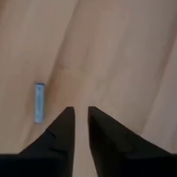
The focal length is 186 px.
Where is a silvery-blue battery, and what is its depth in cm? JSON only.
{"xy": [39, 102], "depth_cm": 20.1}
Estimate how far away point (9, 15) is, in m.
0.193
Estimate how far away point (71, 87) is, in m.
0.212
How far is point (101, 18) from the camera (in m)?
0.215
